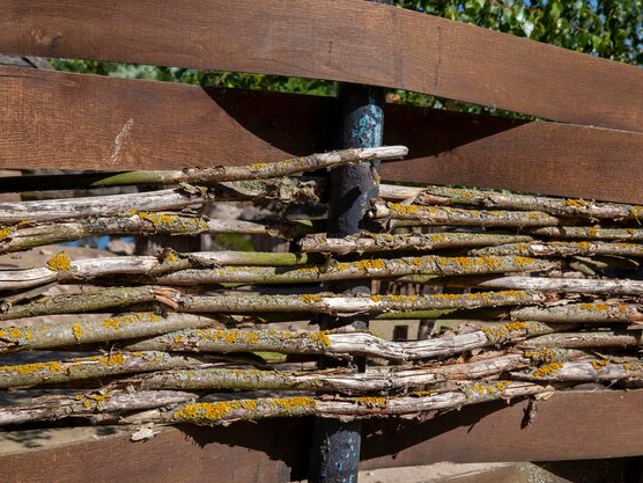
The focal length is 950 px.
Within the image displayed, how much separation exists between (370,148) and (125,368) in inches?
37.4

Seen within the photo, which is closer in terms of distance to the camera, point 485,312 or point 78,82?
point 78,82

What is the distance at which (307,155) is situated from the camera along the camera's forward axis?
2.88m

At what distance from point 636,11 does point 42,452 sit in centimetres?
552

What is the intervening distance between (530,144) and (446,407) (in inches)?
37.6

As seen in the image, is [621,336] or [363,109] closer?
[363,109]

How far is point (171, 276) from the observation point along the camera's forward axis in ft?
8.85

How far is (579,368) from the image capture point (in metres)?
3.41

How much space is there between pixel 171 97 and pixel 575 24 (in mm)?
4336

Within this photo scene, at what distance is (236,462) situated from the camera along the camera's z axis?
286 cm

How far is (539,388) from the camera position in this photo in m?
3.34

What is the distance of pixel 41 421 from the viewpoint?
8.39ft

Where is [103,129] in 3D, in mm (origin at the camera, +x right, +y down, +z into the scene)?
(-591, -304, 2555)

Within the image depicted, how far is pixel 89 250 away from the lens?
892 centimetres

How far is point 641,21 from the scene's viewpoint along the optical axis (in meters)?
6.83

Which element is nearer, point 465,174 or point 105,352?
point 105,352

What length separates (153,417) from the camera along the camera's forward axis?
2.68 meters

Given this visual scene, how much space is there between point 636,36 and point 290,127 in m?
4.73

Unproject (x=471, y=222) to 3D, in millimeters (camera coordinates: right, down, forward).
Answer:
(496, -61, 3138)

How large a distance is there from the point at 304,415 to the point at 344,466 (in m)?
0.22

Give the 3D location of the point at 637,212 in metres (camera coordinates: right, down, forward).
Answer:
(1.18, -0.11, 3.54)
